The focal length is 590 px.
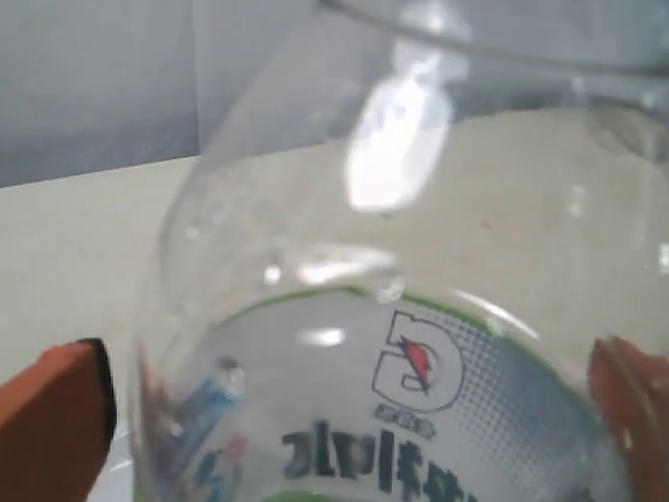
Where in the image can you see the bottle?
(417,359)

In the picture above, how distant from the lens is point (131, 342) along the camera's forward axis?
0.31 meters

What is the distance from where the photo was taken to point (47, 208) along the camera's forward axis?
0.40m

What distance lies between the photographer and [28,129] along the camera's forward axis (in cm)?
46.1

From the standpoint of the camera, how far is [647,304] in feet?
1.26

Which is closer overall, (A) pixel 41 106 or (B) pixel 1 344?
(B) pixel 1 344

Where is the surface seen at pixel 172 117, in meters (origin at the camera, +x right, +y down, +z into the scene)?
(-0.143, -0.118, 0.524)

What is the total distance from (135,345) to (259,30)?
332 millimetres

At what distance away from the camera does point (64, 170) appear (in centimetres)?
49.5

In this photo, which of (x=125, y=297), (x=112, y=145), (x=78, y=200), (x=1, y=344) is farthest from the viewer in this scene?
(x=112, y=145)

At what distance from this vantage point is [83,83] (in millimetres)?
465

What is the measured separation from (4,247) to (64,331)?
3.59 inches

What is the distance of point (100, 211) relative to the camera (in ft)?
1.33

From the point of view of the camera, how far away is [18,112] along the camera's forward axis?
45.0 cm

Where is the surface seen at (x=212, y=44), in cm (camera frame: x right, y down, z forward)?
(-10.5, -17.8, 50.7)

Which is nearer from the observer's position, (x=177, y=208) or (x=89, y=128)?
(x=177, y=208)

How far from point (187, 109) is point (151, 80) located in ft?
0.14

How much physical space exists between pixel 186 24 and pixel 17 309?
10.89 inches
